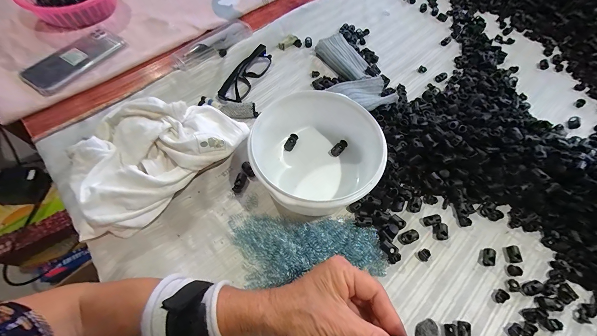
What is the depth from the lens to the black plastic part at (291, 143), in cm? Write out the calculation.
Edges: (295, 133), (286, 151)
Actual size across the line of sight: about 3.0 cm
Apparent size = sqrt((295 - 286)^2 + (151 - 133)^2) = 20 px
Focal length: about 250 px
Distance = focal length * actual size / apparent size = 250 * 3.0 / 20 = 37.5 cm
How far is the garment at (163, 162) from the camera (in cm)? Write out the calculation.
Edges: (79, 240), (226, 115)
Actual size across the line of sight: about 26.3 cm
Apparent size = sqrt((226 - 79)^2 + (240 - 115)^2) = 193 px
Distance = focal length * actual size / apparent size = 250 * 26.3 / 193 = 34.1 cm
